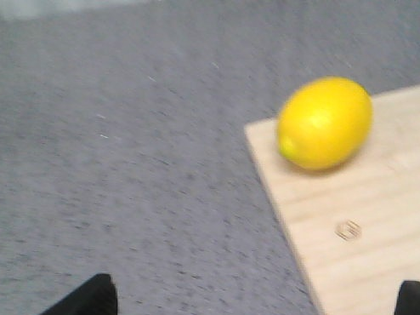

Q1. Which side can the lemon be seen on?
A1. Right.

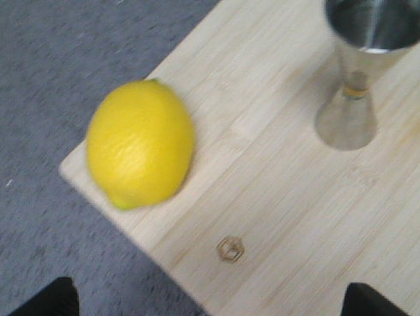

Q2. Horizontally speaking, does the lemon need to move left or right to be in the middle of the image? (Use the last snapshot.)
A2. Right.

